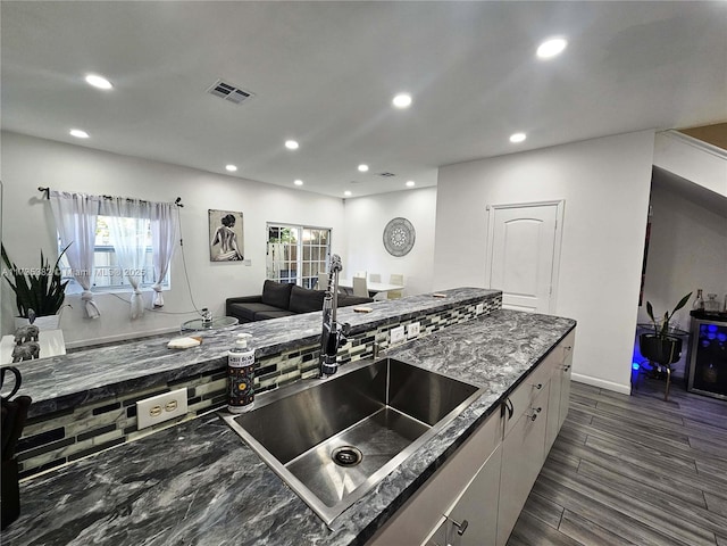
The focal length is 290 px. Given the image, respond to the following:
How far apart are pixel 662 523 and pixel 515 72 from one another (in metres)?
2.86

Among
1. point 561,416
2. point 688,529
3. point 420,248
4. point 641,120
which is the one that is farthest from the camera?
point 420,248

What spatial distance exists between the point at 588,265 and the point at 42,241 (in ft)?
21.7

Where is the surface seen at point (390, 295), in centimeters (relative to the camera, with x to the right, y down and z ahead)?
(57, 47, 616)

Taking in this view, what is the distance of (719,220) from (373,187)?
4842 mm

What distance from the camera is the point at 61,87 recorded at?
2406 millimetres

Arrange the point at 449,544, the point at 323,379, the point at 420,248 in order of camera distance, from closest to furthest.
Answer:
the point at 449,544 → the point at 323,379 → the point at 420,248

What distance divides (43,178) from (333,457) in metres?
5.10

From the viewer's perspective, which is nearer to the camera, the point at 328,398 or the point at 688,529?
the point at 328,398

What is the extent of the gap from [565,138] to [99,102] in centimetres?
467

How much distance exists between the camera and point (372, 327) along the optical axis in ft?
4.61

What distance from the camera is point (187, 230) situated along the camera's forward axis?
4.92 meters

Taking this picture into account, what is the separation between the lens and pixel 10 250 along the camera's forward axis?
3.53 m

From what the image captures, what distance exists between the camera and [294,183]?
5.89 m

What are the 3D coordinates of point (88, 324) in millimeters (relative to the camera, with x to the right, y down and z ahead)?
(-3845, 721, 4055)

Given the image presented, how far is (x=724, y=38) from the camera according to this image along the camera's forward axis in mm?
1694

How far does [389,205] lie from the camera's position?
659 centimetres

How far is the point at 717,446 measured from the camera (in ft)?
7.07

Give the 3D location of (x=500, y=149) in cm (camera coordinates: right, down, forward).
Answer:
(169, -152, 359)

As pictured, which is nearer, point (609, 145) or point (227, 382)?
point (227, 382)

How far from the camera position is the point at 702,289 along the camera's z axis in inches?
131

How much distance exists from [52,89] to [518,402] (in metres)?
4.08

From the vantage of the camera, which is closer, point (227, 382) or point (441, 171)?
point (227, 382)
